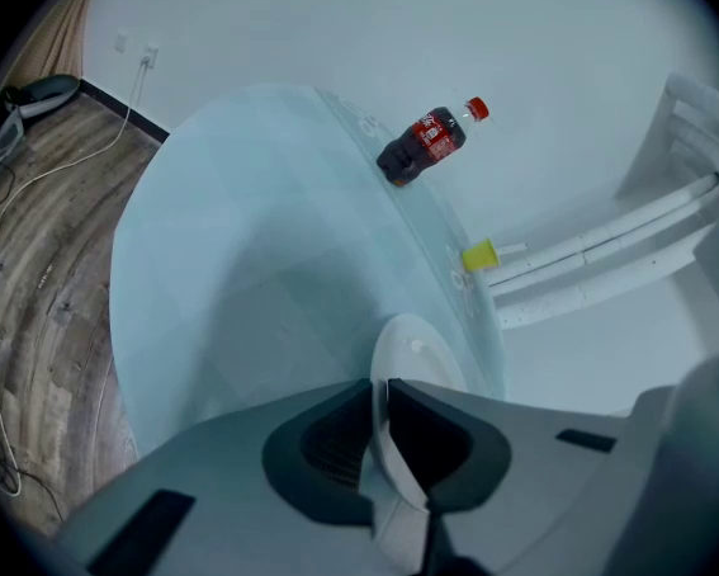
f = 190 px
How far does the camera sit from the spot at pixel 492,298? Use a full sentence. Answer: The distance from the camera to the spot at pixel 492,298 is 58.3cm.
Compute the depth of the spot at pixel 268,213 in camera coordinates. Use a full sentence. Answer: From the lens, the spot at pixel 268,213 is about 10.0cm away.
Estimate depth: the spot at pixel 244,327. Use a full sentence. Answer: From where the picture was taken, the spot at pixel 244,327 is about 7.4cm away.
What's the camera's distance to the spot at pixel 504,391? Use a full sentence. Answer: The spot at pixel 504,391 lies at roughly 36.2cm from the camera.
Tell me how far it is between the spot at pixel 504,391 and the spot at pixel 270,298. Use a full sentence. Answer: The spot at pixel 270,298 lies at a distance from the spot at pixel 504,391 of about 54.2cm.
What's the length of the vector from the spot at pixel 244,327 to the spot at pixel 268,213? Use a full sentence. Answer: A straight line from the spot at pixel 244,327 to the spot at pixel 268,213 would be 6.4cm long.
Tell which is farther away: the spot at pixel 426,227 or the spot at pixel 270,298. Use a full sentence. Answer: Between the spot at pixel 270,298 and the spot at pixel 426,227, the one that lies farther from the camera is the spot at pixel 426,227.
